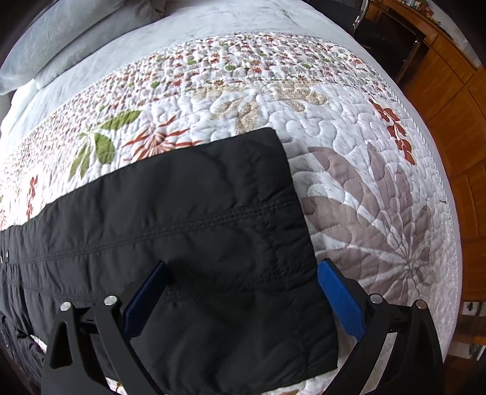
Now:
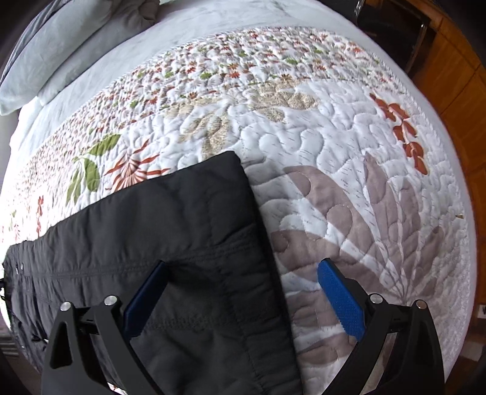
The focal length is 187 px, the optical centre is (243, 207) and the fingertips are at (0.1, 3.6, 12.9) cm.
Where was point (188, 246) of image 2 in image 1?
[232, 205]
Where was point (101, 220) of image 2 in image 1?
[121, 188]
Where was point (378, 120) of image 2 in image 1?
[376, 119]
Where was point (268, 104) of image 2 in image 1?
[290, 97]
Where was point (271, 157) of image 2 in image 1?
[297, 138]
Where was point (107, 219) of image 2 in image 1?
[130, 185]
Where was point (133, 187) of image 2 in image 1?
[164, 154]
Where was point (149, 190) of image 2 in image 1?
[184, 156]
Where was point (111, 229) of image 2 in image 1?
[135, 195]
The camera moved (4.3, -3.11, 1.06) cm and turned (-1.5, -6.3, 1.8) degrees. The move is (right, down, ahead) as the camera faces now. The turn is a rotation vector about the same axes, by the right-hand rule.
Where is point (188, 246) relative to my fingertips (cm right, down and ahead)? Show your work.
Match in image 1: (232, 205)
Lens distortion: small
Corrected for the turn = (232, 205) rotated by (1.5, 6.3, -1.8) degrees = (252, 200)
Disparity in x = 252 - 188 = 64 px
Pixels from centre = 252 - 243 = 9 px
Depth = (focal length * move right - pixels from centre * move ahead) / disparity = (187 * 4.3 - 9 * 1.06) / 64 = (804.1 - 9.54) / 64 = 794.56 / 64 = 12.4 cm
Right of the camera: about -3.8 cm
Down from the camera: about 2.7 cm
Offset = (right, down, depth) - fingertips = (-3.8, 2.7, 12.4) - (0.1, 3.6, 12.9) = (-3.9, -0.9, -0.5) cm
Between the fingers? maybe
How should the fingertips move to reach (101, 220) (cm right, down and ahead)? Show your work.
Match in image 1: (121, 188)
Lens distortion: too large to triangulate
Depth: about 14.0 cm
Right of the camera: about -13.4 cm
Down from the camera: about 1.2 cm
Offset = (right, down, depth) - fingertips = (-13.4, 1.2, 14.0) - (0.1, 3.6, 12.9) = (-13.5, -2.4, 1.1) cm
Between the fingers? no
